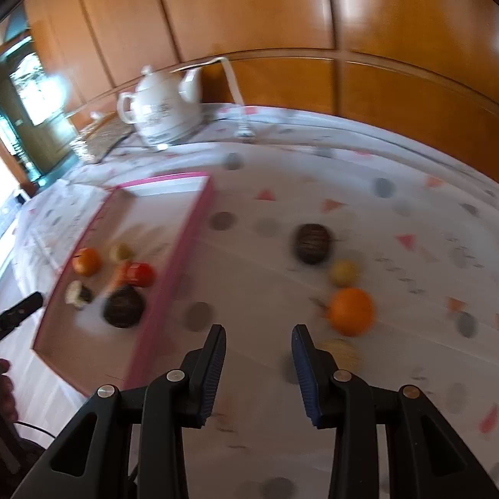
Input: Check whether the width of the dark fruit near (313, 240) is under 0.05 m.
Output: Yes.
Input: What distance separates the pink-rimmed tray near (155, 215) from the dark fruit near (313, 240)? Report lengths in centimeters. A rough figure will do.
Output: 22 cm.
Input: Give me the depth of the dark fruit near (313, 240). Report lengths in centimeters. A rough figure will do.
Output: 22 cm.
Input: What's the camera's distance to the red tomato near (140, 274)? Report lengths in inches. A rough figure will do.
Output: 9 in.
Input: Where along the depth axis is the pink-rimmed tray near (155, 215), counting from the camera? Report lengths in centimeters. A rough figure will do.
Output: 30 cm.
